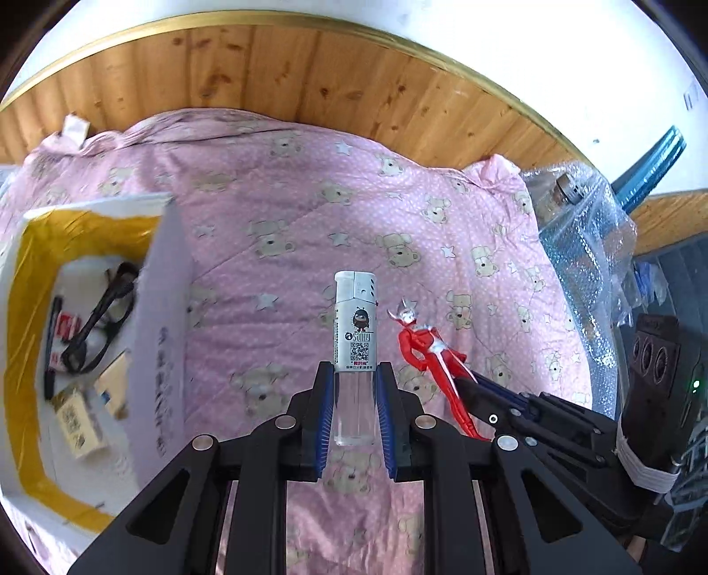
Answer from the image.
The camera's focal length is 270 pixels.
Question: I'd like to know the width of the white lighter. Measure in mm. Answer in JSON.
Answer: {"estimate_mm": 20}

